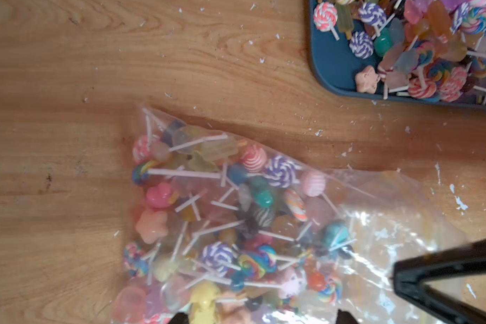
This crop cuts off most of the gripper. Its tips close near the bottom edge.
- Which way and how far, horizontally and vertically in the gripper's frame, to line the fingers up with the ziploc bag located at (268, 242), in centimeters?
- To center the ziploc bag located at (268, 242) on the tool axis, the gripper moves 0.7 cm to the right and 2.7 cm down.
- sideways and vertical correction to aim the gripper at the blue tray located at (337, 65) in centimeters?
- Translate 7.4 cm to the right and 8.5 cm up.
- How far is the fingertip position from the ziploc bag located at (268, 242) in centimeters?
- Around 8.6 cm to the ziploc bag.
